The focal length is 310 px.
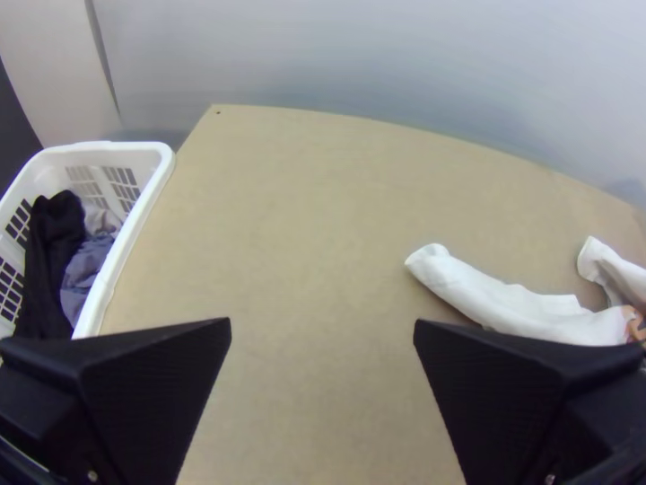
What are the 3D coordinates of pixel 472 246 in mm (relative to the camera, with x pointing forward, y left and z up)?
(335, -176, -4)

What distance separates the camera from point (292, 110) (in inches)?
18.32

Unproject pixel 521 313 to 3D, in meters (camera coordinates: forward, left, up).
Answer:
(0.279, -0.215, -0.075)

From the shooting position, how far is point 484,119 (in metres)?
0.529

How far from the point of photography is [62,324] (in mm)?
361

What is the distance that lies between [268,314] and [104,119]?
0.820 meters

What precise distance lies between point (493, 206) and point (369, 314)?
241 mm

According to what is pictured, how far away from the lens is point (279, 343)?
0.262m

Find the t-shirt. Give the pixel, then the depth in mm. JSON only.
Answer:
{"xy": [523, 310], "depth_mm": 282}

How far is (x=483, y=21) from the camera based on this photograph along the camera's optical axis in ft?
1.216

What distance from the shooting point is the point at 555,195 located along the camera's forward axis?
407mm

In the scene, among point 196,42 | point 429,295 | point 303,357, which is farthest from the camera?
point 196,42

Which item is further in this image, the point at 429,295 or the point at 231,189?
the point at 231,189

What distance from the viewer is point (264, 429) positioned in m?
0.219

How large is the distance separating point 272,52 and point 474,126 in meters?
0.424

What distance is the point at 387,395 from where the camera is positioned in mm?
240

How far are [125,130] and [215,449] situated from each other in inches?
33.01

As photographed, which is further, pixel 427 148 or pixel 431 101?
pixel 431 101
